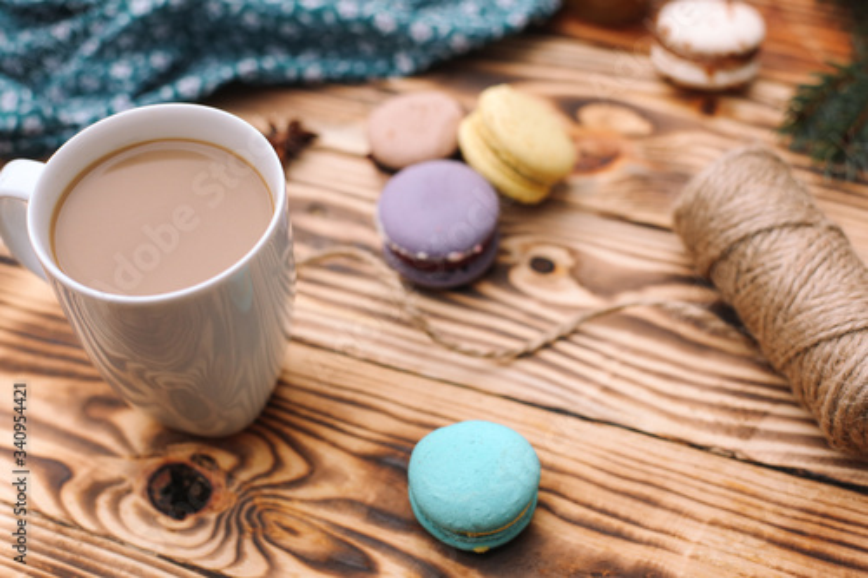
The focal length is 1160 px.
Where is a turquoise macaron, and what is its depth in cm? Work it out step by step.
Position in the image: (474, 485)
Endpoints: (408, 483), (539, 486)
Span in pixels = √((539 - 408)² + (486 - 483)²) = 131 px
True span ≈ 4.2 cm
Distance = focal length · true span / span in pixels = 1160 · 4.2 / 131 = 37.2 cm
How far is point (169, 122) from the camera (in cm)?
37.5
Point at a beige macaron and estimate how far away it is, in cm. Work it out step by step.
Position in the image: (414, 129)
Endpoints: (368, 143), (462, 111)
Span in pixels = √((462 - 368)² + (143 - 111)²) = 99 px
True span ≈ 4.0 cm
Distance = focal length · true span / span in pixels = 1160 · 4.0 / 99 = 46.9 cm
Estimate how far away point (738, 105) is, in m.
0.49
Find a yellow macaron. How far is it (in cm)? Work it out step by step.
Position in the image: (516, 143)
Endpoints: (478, 103), (558, 181)
Span in pixels = √((558 - 478)² + (181 - 103)²) = 112 px
True span ≈ 4.4 cm
Distance = focal length · true span / span in pixels = 1160 · 4.4 / 112 = 45.6 cm
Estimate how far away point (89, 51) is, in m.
0.48
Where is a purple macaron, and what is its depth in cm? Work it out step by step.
Position in the image: (438, 224)
Endpoints: (420, 164), (457, 285)
Span in pixels = √((457 - 420)² + (285 - 164)²) = 127 px
True span ≈ 4.8 cm
Distance = focal length · true span / span in pixels = 1160 · 4.8 / 127 = 43.8 cm
